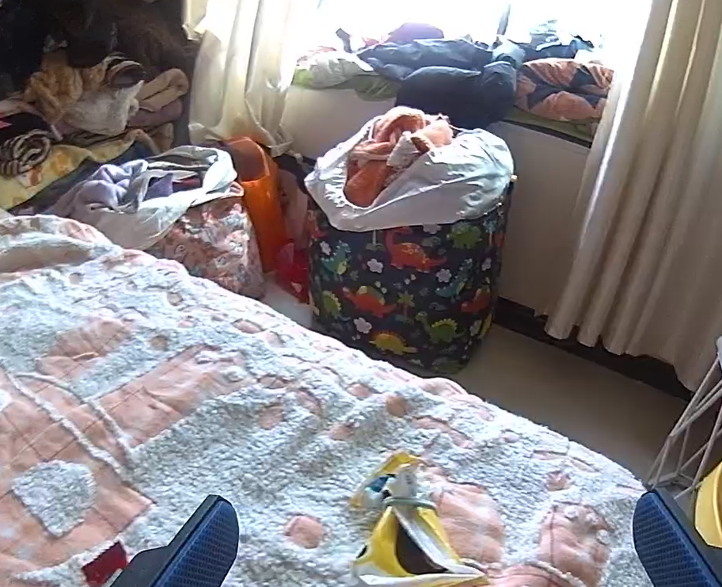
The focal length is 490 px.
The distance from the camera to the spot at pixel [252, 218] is 5 ft.
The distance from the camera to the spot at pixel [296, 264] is 5 ft.
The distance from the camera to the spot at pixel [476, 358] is 5 ft.
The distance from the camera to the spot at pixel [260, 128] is 5 ft.
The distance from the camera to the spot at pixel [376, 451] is 1 ft.
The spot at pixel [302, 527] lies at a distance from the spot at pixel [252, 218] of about 5 ft.
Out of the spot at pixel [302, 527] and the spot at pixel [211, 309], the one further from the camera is the spot at pixel [211, 309].
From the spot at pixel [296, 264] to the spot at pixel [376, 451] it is 4 ft.
